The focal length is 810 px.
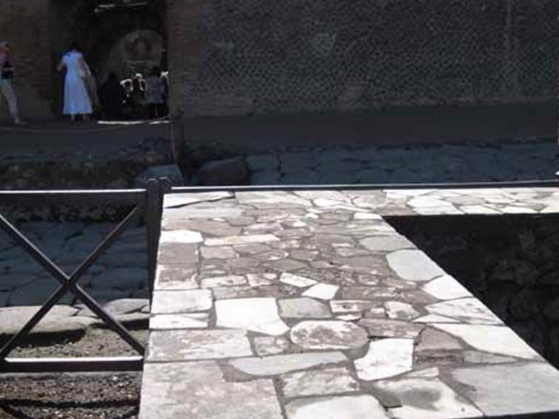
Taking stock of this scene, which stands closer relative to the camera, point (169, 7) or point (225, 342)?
point (225, 342)

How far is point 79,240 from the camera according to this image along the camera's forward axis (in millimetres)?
7834

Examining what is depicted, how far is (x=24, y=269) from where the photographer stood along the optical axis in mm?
6723

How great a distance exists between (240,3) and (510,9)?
418 centimetres

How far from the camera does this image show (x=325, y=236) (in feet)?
11.6

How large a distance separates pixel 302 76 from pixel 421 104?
1.92 meters

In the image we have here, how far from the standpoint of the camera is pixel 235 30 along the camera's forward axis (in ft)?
39.8

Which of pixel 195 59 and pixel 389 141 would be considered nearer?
pixel 389 141

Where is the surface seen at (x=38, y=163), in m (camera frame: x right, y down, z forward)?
(-2.66, -0.50, 8.82)

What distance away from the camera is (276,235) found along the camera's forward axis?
3.58 m

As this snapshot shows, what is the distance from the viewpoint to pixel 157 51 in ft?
83.7

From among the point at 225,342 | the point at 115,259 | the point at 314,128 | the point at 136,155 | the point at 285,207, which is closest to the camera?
the point at 225,342

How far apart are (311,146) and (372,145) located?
75cm

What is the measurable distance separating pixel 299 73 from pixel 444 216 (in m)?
8.64

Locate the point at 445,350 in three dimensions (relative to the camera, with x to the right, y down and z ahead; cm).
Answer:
(45, 38, 218)

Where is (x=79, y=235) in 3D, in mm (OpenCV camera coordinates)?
(-2007, 258, 8055)

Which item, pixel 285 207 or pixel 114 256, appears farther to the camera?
pixel 114 256

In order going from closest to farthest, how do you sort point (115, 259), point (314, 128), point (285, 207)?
point (285, 207) → point (115, 259) → point (314, 128)

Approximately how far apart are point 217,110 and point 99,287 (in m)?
6.56

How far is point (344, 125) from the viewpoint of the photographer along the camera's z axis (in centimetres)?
1144

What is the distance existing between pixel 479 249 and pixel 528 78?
30.7ft

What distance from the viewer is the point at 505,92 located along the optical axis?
41.8 feet

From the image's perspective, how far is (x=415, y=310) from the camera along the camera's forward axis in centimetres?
252
